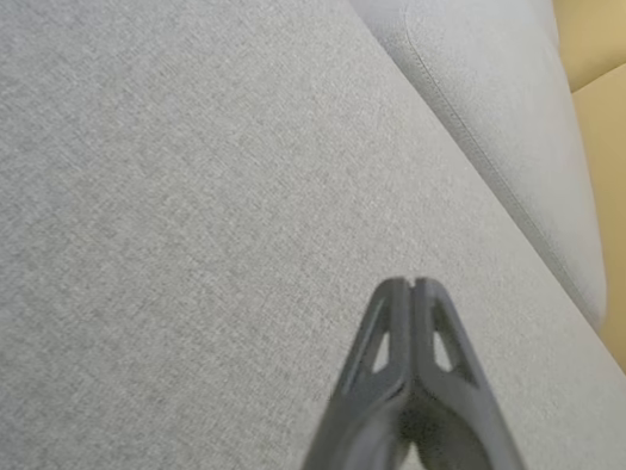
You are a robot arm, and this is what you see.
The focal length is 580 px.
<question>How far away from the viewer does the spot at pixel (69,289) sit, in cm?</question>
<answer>I'd estimate 18.2 cm.</answer>
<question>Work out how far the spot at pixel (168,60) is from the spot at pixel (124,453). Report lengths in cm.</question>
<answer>15.5 cm</answer>
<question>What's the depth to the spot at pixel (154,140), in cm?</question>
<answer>Its depth is about 22.7 cm.</answer>
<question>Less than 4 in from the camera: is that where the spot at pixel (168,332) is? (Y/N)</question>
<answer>N</answer>
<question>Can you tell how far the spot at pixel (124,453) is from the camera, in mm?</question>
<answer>Around 175 mm.</answer>
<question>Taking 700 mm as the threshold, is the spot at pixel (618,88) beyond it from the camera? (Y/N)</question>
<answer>Y</answer>
